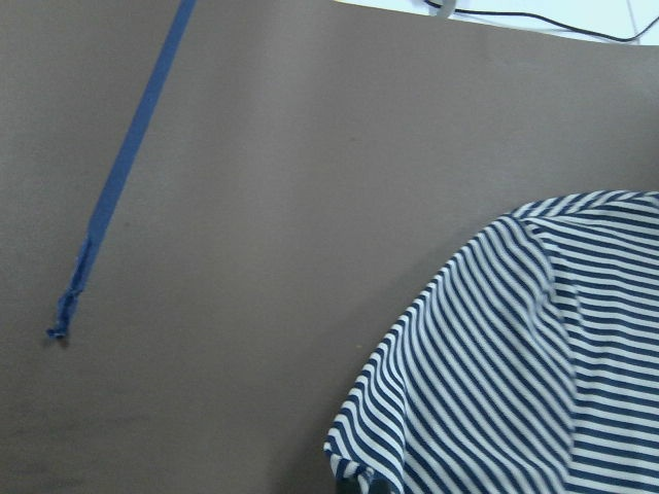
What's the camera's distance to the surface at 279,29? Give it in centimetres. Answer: 31.3 cm
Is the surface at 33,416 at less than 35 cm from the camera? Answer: yep
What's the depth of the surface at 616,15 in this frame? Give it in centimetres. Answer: 52.0 cm
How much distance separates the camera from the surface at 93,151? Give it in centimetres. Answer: 26.0 cm
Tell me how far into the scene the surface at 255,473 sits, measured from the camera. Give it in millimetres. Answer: 198 mm
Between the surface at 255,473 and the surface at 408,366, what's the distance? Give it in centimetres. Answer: 8.0 cm
